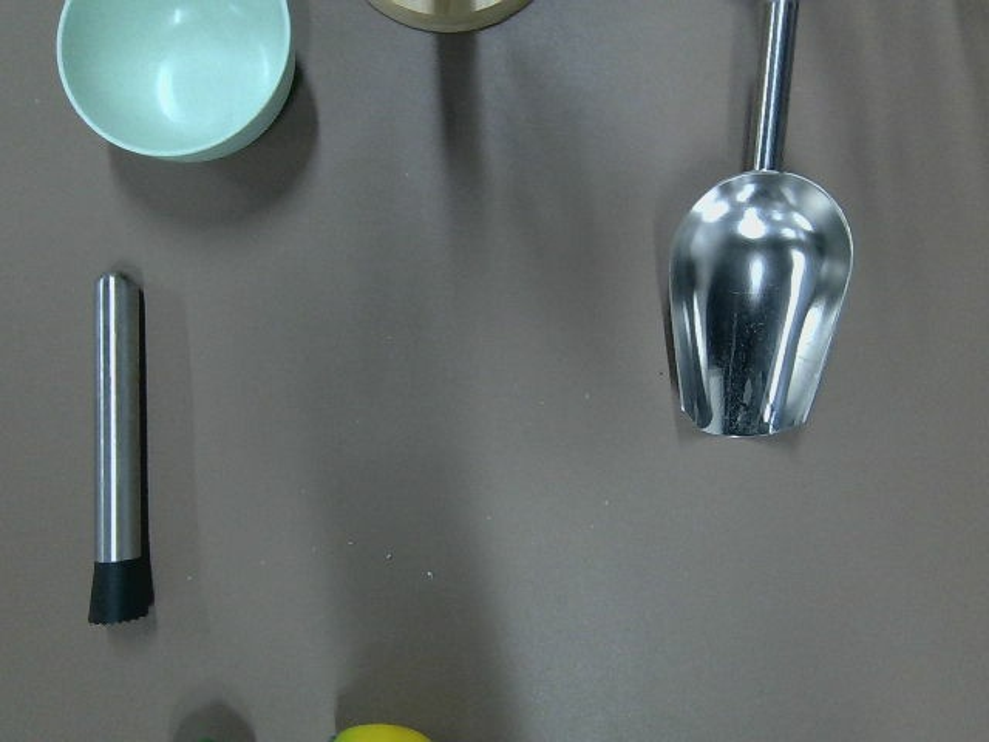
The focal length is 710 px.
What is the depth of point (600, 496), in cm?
42.3
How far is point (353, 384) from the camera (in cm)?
43.6
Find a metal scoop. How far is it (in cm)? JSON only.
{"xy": [761, 262], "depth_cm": 39.3}
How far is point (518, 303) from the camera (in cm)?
43.3
